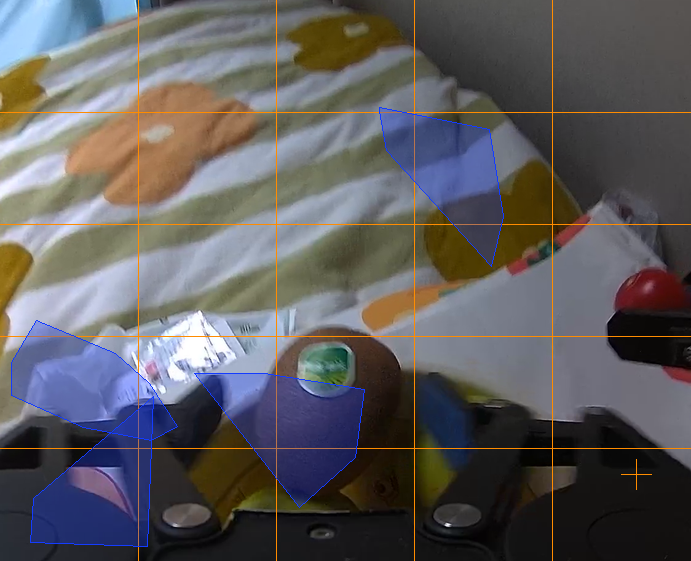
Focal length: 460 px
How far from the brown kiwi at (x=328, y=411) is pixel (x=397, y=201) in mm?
about 435 mm
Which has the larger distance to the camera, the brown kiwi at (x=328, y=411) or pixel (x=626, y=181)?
pixel (x=626, y=181)
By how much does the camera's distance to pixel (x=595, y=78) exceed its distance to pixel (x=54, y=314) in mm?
about 197 mm
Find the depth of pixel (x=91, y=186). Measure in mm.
about 552 mm
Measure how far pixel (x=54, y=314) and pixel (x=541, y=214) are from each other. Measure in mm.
about 573 mm
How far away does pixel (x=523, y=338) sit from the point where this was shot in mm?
about 241 mm
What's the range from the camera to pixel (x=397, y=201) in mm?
about 536 mm
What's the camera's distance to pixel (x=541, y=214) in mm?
about 512 mm
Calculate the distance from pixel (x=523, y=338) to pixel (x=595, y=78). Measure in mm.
about 620 mm
